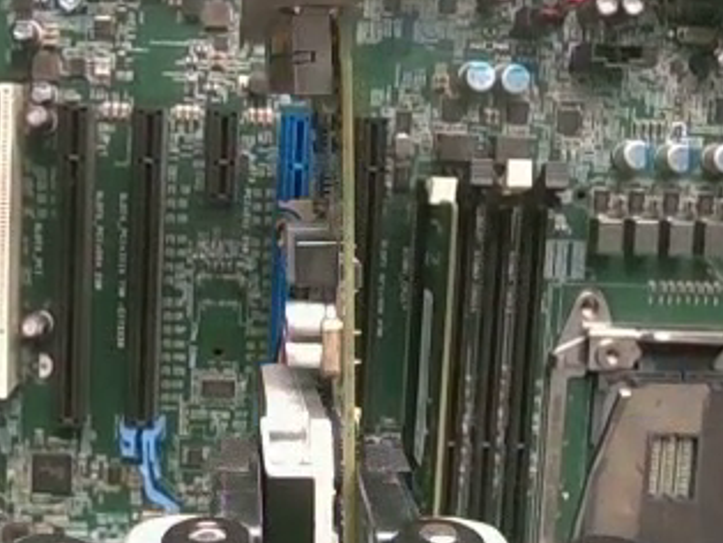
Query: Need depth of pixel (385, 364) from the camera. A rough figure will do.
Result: ~27 centimetres
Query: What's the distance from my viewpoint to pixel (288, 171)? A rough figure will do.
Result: ~25 centimetres
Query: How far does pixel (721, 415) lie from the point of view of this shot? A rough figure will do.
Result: ~29 centimetres
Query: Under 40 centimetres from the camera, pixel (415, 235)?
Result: yes
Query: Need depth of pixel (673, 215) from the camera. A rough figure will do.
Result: ~27 centimetres
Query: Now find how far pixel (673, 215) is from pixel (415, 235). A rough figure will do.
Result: ~8 centimetres
